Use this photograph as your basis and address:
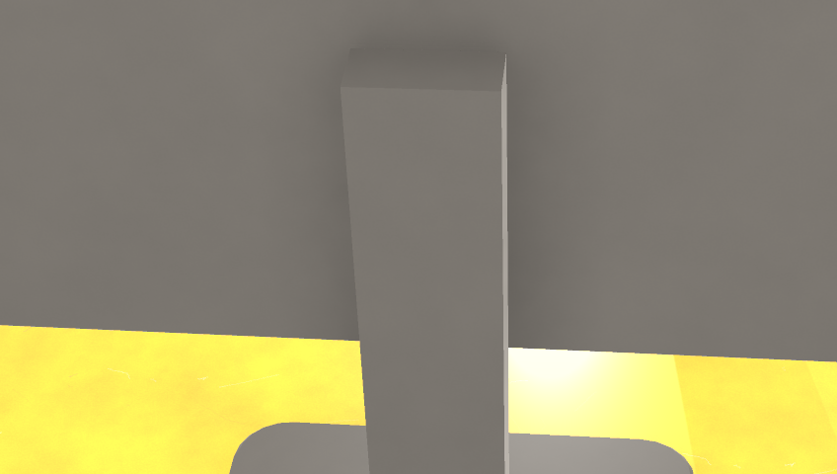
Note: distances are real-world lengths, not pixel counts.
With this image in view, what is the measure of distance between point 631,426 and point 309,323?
22.6 centimetres

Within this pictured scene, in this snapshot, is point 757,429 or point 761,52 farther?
point 757,429

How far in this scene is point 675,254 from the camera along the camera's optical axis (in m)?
0.657

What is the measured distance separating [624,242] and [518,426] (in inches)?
8.92

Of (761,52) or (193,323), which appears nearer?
(761,52)

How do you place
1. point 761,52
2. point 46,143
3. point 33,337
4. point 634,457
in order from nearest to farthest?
point 761,52, point 46,143, point 634,457, point 33,337

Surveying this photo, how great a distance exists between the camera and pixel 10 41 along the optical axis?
63.0 cm

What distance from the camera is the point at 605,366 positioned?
2.931 ft

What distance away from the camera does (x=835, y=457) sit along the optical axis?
2.744 feet

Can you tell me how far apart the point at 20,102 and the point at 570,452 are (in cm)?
32.6

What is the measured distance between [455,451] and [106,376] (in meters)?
0.271

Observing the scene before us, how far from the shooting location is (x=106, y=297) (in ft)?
2.300

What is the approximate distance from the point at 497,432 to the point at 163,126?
177 mm

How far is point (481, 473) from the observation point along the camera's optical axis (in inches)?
27.63

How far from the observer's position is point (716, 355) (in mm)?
685

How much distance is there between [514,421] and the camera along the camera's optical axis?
864 mm

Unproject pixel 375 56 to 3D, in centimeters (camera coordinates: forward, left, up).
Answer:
(60.9, 1.5, 6.3)

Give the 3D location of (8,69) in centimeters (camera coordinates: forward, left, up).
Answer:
(63.8, 15.0, 6.1)

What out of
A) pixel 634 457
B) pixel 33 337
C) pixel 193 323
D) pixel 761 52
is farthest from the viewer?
pixel 33 337

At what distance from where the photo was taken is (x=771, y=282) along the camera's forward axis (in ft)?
2.165

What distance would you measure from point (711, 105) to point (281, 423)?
32.5cm

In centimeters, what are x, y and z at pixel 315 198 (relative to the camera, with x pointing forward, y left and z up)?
(65.9, 3.9, 1.4)
